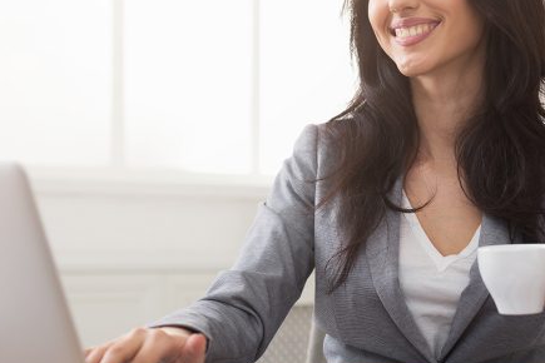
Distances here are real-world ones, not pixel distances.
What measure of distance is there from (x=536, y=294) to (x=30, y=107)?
2.18 meters

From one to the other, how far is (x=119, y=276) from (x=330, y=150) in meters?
1.34

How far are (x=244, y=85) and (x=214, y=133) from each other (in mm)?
179

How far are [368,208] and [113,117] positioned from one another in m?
1.68

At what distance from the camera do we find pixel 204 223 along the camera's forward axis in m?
3.22

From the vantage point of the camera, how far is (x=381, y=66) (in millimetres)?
1896

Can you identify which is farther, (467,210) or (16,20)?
(16,20)

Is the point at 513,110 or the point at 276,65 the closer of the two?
the point at 513,110

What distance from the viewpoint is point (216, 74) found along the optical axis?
3.44m

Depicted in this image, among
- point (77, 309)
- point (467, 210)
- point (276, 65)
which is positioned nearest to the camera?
point (467, 210)

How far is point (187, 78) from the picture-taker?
3.40m

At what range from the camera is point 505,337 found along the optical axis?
1575 mm

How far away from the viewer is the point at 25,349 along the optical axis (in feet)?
3.21

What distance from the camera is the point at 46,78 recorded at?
3.16 metres

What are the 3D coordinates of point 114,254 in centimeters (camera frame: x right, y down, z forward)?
(-42, 20, 304)

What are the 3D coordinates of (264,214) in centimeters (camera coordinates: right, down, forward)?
(-1, 5, 174)

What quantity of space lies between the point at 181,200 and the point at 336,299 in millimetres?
1566

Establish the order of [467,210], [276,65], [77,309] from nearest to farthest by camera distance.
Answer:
[467,210], [77,309], [276,65]

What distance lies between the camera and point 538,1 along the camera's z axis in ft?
5.98

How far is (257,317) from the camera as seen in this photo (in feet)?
5.03

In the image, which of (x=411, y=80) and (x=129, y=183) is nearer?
(x=411, y=80)

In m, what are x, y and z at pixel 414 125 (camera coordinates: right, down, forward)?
(0.23, -0.09, 1.83)

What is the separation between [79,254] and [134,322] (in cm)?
24
